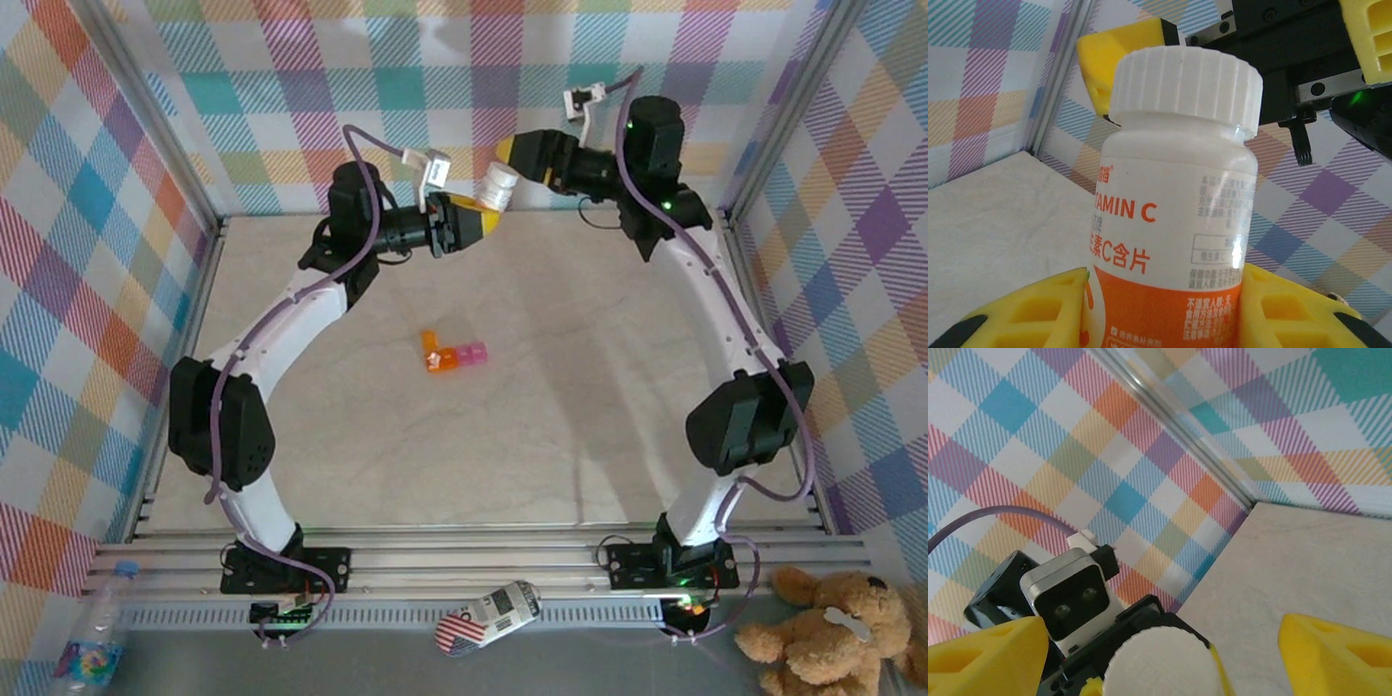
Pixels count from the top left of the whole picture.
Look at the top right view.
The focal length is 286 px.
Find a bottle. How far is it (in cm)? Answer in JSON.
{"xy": [1174, 218], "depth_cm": 6.7}
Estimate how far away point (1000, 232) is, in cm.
50.3
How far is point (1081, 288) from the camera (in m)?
0.079
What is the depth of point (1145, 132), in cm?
7.0
